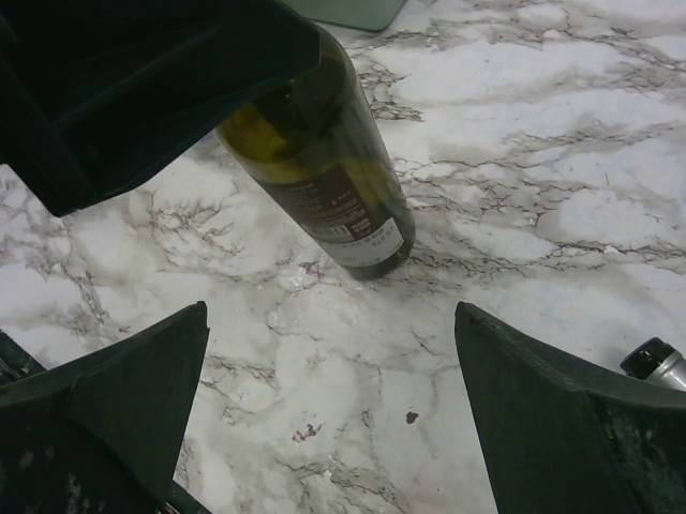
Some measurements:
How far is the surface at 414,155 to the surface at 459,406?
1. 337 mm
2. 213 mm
2
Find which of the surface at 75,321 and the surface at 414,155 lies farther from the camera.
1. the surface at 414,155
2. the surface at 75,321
2
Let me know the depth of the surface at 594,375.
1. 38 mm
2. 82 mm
2
